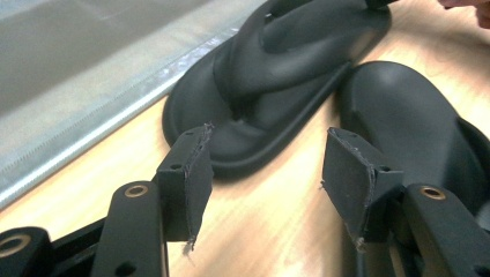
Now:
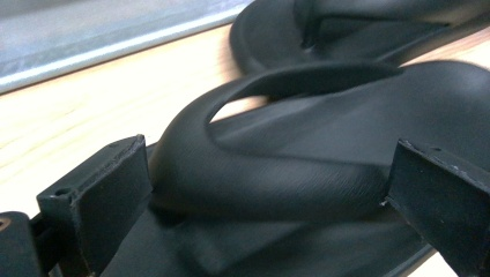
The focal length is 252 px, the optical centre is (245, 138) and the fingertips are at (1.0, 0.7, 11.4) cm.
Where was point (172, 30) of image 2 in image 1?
[116, 119]
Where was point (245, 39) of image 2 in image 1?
[175, 123]
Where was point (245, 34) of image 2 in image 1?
[175, 118]
